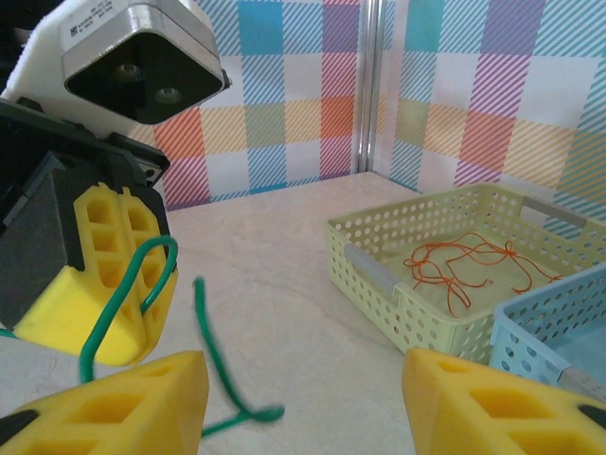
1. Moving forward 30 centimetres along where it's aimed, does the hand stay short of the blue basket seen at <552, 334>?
no
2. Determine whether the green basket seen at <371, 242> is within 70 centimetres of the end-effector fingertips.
yes
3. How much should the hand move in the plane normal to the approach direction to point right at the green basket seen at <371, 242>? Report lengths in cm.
It's 9.2 centimetres right and 15.7 centimetres down.
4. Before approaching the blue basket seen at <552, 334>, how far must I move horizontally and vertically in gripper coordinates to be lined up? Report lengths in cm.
The gripper should go 23.4 centimetres right and 16.7 centimetres down.
